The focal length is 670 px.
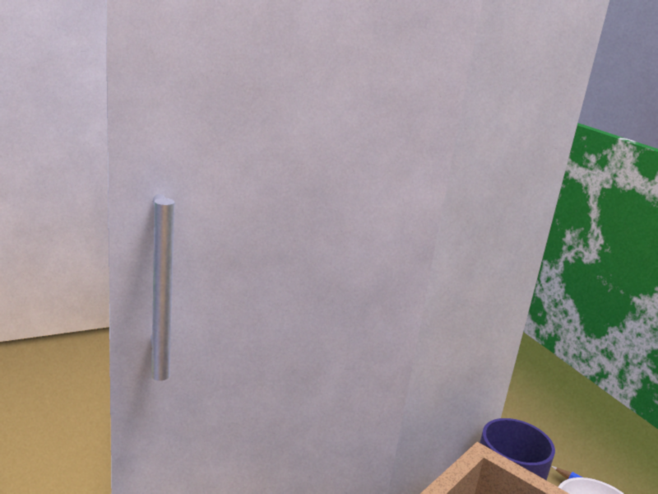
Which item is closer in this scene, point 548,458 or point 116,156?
point 116,156

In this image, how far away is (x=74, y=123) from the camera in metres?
0.757

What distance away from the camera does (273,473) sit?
51.4 centimetres

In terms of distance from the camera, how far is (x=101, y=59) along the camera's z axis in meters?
0.744

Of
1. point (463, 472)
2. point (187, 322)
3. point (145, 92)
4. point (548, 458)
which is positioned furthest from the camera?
point (548, 458)

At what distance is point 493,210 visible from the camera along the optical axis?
522 mm

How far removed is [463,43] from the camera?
0.420 m

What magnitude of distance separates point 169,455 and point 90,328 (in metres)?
0.436

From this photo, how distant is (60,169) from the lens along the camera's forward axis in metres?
0.769

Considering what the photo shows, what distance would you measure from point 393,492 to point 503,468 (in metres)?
0.104

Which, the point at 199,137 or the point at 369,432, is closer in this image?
the point at 199,137

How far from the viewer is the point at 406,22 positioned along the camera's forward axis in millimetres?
403

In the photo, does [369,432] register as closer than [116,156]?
No

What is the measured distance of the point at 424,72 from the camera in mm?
420

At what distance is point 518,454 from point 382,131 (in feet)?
1.263

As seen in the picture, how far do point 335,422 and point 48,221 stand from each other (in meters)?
0.463

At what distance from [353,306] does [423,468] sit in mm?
213

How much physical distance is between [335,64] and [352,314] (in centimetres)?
17.6

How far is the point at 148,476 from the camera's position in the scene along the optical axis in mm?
478

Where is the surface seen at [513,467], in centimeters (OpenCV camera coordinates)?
(14.7, 17.5, 53.2)

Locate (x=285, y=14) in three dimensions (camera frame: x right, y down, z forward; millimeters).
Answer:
(-24, -132, 379)

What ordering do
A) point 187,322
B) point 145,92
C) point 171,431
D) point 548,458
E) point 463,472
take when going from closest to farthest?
point 145,92, point 187,322, point 171,431, point 463,472, point 548,458

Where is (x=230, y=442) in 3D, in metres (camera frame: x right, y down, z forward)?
(-0.072, 0.143, 0.489)
